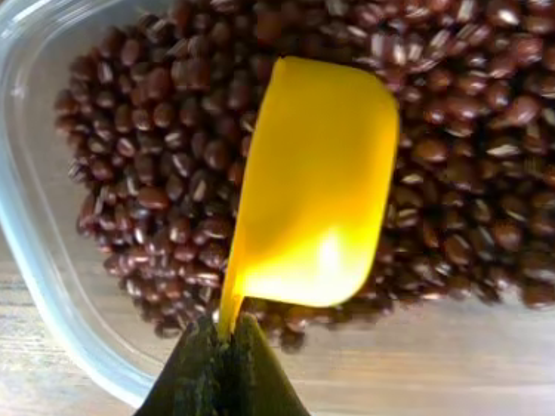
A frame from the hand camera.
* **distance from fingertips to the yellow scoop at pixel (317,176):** 4 cm
